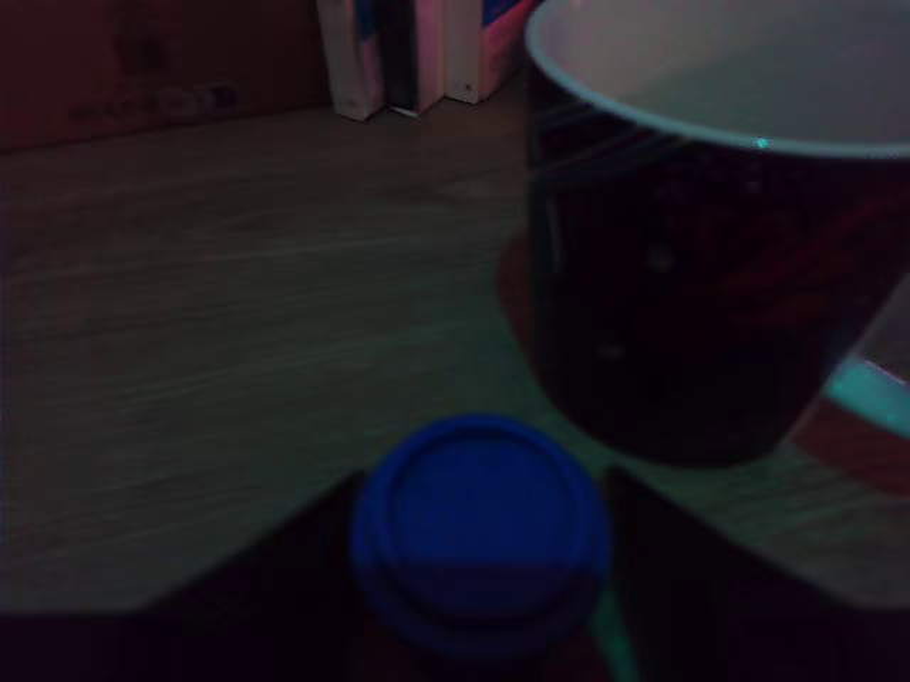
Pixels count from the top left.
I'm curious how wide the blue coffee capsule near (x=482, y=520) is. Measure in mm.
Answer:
~34 mm
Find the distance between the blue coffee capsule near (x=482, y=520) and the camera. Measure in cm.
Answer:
~9.0 cm
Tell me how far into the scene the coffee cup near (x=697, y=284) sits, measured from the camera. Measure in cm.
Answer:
~10.3 cm
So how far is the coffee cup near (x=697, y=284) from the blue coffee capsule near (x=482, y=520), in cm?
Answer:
~5.1 cm
